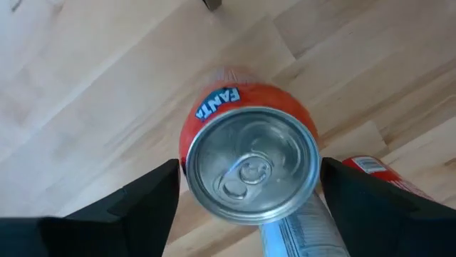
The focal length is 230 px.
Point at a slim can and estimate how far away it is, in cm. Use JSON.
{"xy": [249, 154], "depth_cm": 9.4}
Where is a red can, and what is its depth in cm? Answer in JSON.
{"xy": [366, 163], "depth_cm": 20.9}
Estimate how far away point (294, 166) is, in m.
0.096
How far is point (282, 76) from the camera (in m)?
0.201
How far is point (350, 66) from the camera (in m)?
0.199
